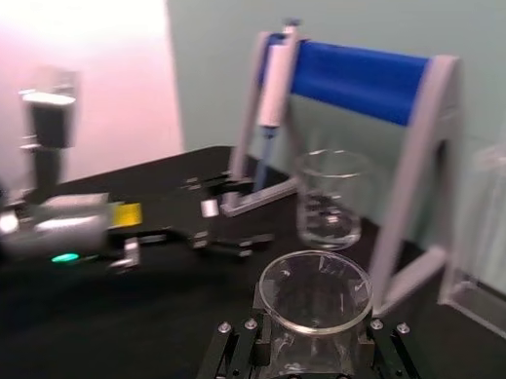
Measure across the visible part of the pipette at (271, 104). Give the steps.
Actual size ≈ 3.3 cm
Edges: (260, 103), (285, 107)
Size in the image = √((285 − 260)² + (107 − 103)²) = 25 px
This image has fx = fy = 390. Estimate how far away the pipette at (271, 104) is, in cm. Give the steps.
Distance from the camera = focal length × actual size / size in the image = 390 × 3.3 / 25 = 51.5 cm
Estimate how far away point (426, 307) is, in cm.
43.3
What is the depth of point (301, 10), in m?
0.60
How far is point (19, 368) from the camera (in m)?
0.35
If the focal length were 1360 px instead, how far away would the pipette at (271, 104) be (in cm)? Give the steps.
Distance from the camera = focal length × actual size / size in the image = 1360 × 3.3 / 25 = 179.5 cm
